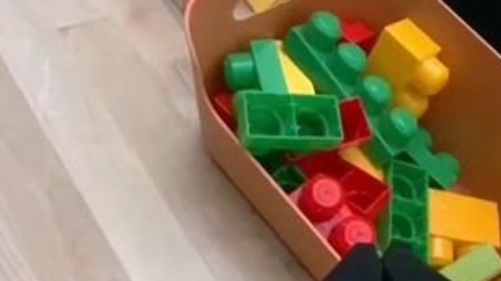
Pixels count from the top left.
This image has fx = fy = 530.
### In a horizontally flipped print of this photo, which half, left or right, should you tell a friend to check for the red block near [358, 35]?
left

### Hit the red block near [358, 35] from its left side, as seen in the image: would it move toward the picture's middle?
no

